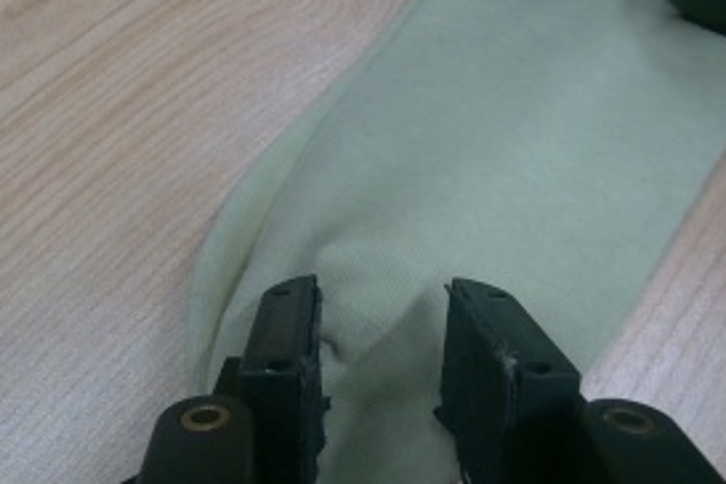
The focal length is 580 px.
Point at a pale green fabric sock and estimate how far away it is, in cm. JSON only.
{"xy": [501, 160], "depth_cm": 12.3}
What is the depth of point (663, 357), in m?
0.12
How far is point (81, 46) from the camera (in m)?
0.14
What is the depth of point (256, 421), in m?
0.07
